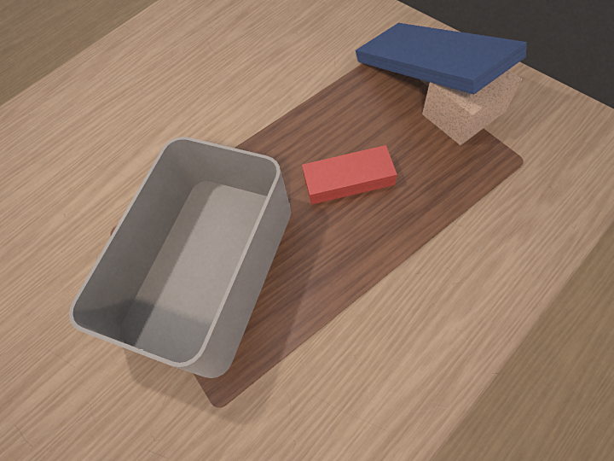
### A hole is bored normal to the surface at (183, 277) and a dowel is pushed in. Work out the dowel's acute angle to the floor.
90 degrees.

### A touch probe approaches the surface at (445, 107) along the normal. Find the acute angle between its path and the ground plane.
0 degrees.

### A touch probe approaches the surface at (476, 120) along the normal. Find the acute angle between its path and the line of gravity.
90 degrees.

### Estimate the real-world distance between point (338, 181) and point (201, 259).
16 cm.

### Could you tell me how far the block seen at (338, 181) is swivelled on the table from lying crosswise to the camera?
12 degrees.

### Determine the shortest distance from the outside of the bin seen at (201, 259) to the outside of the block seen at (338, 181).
2 cm.

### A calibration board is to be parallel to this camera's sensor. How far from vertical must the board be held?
64 degrees.

